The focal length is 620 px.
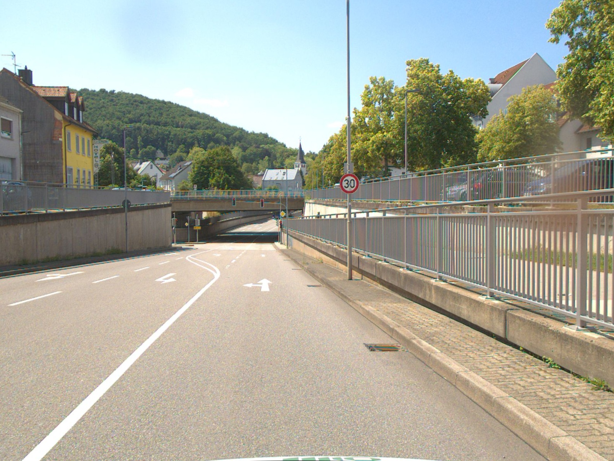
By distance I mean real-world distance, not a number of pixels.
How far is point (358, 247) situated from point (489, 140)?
39511mm

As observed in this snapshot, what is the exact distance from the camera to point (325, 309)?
12622 mm

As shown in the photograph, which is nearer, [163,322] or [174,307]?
[163,322]

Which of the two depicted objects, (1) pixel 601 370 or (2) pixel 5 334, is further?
(2) pixel 5 334

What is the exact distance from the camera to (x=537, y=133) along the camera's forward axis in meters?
50.9

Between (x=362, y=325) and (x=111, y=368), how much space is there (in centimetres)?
470

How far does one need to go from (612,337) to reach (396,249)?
350 inches

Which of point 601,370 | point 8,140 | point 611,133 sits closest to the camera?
point 601,370

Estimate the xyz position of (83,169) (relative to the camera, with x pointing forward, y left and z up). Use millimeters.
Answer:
(62728, 22739, 5904)

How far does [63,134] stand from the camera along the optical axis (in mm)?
55520

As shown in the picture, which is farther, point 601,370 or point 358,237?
point 358,237

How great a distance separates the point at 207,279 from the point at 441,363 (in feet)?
48.5

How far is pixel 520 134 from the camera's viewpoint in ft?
170

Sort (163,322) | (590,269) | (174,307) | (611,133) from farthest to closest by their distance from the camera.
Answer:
1. (611,133)
2. (174,307)
3. (163,322)
4. (590,269)

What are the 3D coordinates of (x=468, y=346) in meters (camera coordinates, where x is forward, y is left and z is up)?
(7.60, -1.98, -1.35)

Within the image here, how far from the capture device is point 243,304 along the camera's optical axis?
530 inches

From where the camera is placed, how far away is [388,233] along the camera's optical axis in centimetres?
1539

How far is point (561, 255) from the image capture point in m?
6.65

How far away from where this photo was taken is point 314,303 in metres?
13.8

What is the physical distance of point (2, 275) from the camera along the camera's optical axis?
20.2 metres

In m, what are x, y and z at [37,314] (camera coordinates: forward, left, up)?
(11.34, 4.96, -1.46)

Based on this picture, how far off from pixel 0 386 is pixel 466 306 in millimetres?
6192

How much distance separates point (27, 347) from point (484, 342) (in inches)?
233
